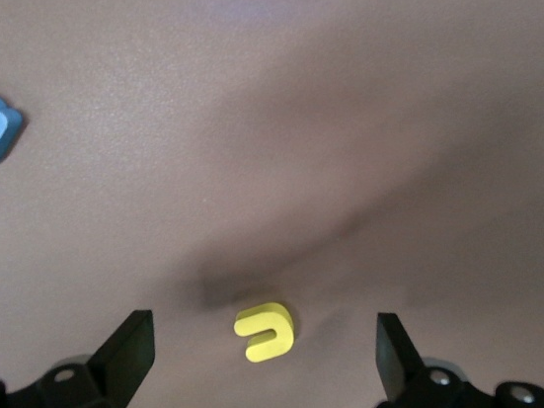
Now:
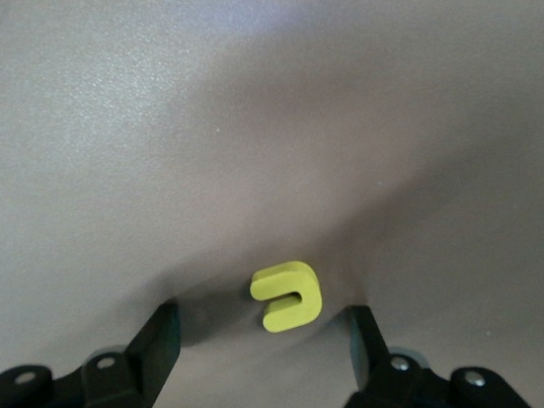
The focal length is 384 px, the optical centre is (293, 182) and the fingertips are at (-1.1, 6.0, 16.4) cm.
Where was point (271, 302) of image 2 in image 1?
[252, 337]
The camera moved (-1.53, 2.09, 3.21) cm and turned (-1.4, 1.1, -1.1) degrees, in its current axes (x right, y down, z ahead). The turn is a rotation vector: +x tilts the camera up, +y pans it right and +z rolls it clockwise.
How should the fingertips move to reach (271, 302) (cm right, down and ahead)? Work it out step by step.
Match in image 1: (252, 337)
Lens distortion: small
Corrected for the turn = (252, 337) rotated by (1.4, -1.1, 1.1) degrees = (242, 326)
Shift in x = 242 - 271 = -29 px
Pixels from centre = 242 - 293 = -51 px
Depth = (focal length * move right - pixels from centre * move ahead) / shift = (384 * (-1.53) - (-51) * 3.21) / (-29) = (-587.52 - (-163.71)) / (-29) = -423.81 / (-29) = 14.6 cm
Right of the camera = (x - centre x) * depth / focal length = (271 - 293) * 14.6 / 384 = -0.8 cm
Down from the camera = (y - centre y) * depth / focal length = (302 - 182) * 14.6 / 384 = 4.6 cm
Offset = (right, down, depth) - fingertips = (-0.8, 4.6, 14.6) - (-1.1, 6.0, 16.4) = (0.3, -1.4, -1.8) cm
Between the fingers? maybe
